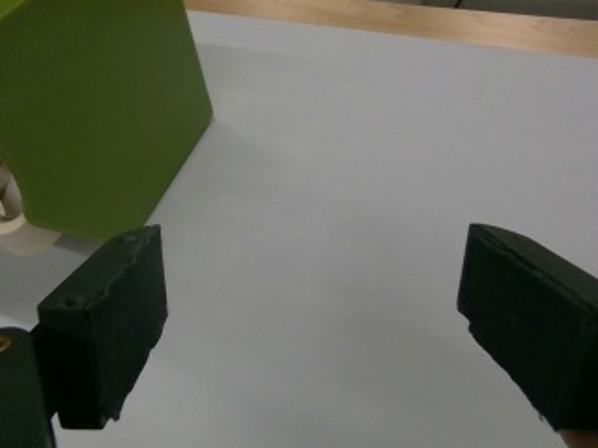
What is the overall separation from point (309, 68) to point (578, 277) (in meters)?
0.28

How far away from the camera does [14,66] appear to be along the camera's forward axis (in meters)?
0.14

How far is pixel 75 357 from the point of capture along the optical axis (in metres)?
0.06

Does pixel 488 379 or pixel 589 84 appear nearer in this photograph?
pixel 488 379

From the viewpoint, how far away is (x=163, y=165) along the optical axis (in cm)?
24.0

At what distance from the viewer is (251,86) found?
0.31 meters

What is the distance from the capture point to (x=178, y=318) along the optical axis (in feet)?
0.66

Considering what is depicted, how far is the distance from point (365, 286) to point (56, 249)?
6.98 inches

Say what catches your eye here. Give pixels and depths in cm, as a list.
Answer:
- green box [79,112]: 17.0 cm

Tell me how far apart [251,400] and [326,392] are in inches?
1.30

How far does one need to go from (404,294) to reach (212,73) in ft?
0.76

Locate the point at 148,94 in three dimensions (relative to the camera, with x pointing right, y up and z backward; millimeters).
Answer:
(-80, 69, -212)

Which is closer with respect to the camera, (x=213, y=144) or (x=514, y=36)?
(x=213, y=144)

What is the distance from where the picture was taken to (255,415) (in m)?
0.17

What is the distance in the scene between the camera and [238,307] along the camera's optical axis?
20.4 centimetres

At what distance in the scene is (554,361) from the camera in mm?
70

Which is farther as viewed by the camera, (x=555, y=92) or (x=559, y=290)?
(x=555, y=92)

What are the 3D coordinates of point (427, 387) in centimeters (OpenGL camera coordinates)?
(5.5, -7.1, -17.8)
